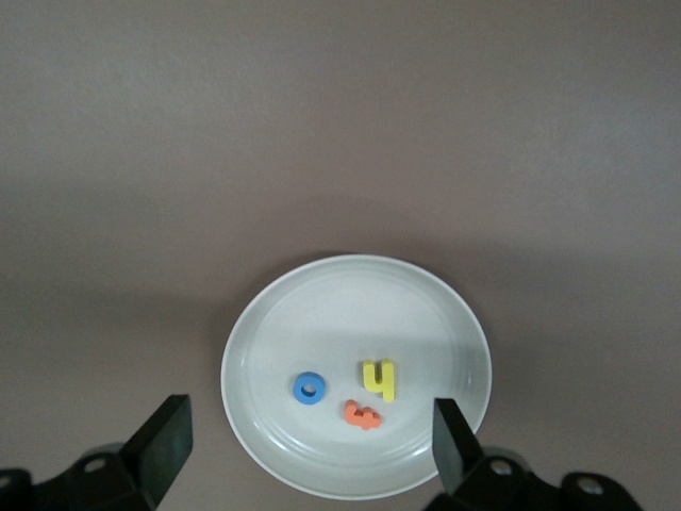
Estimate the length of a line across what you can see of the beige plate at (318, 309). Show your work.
Physical span ≈ 19.8 cm
Opposite edges: (268, 471), (441, 281)
Span in the image = √((441 - 268)² + (471 - 281)²) = 257 px
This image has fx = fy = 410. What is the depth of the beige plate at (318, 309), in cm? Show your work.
Depth = focal length × physical span / span in the image = 410 × 19.8 / 257 = 31.6 cm
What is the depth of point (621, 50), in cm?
27.6
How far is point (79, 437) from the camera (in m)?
0.34
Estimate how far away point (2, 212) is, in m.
0.29
